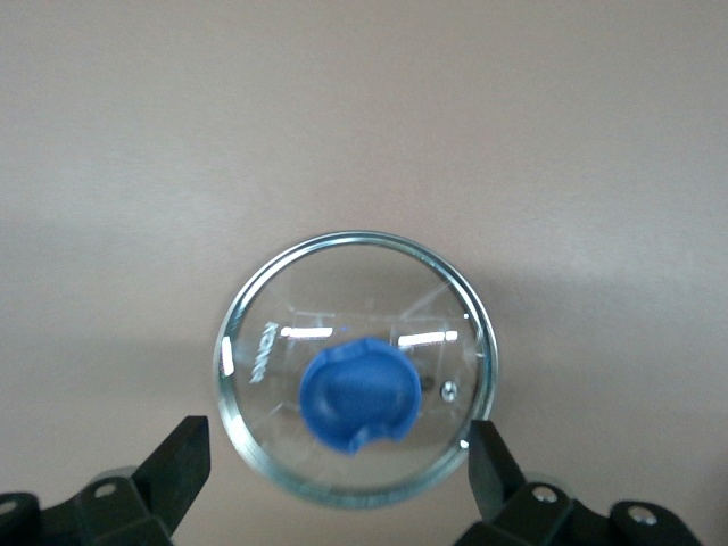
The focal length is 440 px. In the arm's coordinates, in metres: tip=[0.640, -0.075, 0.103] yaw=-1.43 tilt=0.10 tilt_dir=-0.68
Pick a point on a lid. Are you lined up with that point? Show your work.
Lid: at (357, 358)
Going straight down, the gripper lands at: (339, 399)
Gap right in the picture ≈ 0.009 m
Gap up in the picture ≈ 0.020 m
Picture right, in the arm's axes = (cos(yaw), sin(yaw)) = (cos(-1.43), sin(-1.43)) = (0.140, -0.990)
Picture up, in the arm's axes = (-sin(yaw), cos(yaw)) = (0.990, 0.140)
Move = gap right × picture right + gap up × picture up = 0.009 × (0.140, -0.990) + 0.020 × (0.990, 0.140) = (0.021, -0.006) m
New position = tip + move = (0.640, -0.075) + (0.021, -0.006) = (0.661, -0.081) m
Length of the move = √(0.021² + (-0.006)²) = 0.022 m
Lined up (within 0.02 m)? 0.022 ≥ 0.02, so no
